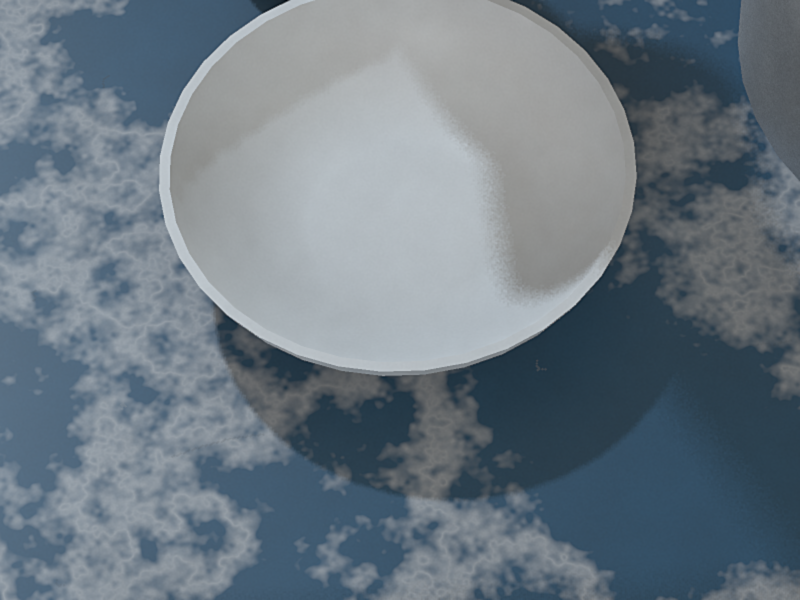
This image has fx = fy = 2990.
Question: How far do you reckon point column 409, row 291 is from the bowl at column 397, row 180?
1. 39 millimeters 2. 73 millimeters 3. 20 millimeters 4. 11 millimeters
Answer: 1.

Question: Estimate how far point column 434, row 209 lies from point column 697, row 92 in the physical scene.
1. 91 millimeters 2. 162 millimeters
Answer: 1.

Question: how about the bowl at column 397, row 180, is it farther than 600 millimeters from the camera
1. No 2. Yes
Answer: 2.

